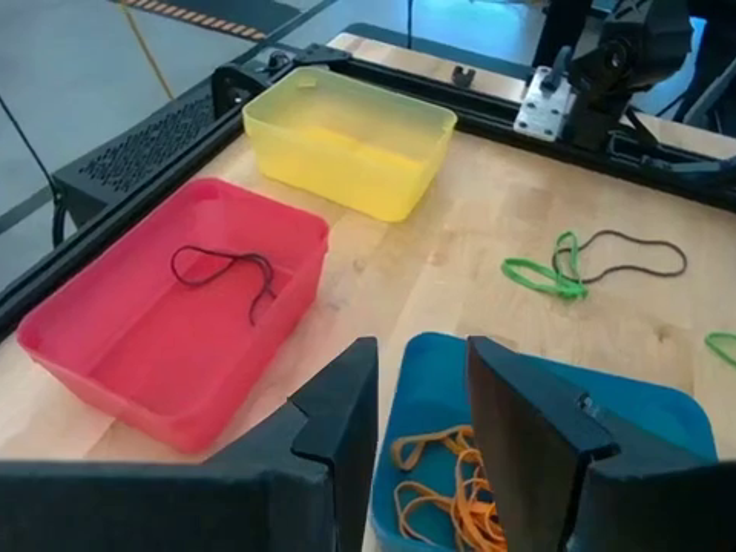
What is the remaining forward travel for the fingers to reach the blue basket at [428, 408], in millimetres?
The blue basket at [428, 408]: 201 millimetres.
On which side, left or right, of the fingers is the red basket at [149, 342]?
Left, that's it.
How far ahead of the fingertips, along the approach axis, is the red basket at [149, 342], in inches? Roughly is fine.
Around 9 inches to go.
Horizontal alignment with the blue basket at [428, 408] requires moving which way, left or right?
Looks like right.
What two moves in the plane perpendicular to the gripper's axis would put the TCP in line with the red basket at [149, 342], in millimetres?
Go 180 millimetres to the left and 113 millimetres down.
